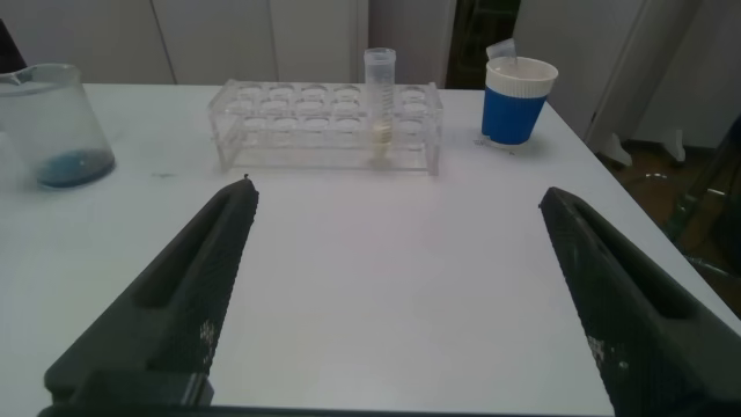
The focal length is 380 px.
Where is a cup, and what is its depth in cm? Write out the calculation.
Pixel: (521, 77)
Endpoints: (516, 145), (523, 58)
Apparent span = √((523 - 516)² + (145 - 58)²) = 87 px
Real span ≈ 10.0 cm
Distance from the camera = focal length × real span / apparent span = 380 × 10.0 / 87 = 43.7 cm
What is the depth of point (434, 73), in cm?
122.4
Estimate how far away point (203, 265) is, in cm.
8.7
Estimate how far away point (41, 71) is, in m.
0.371
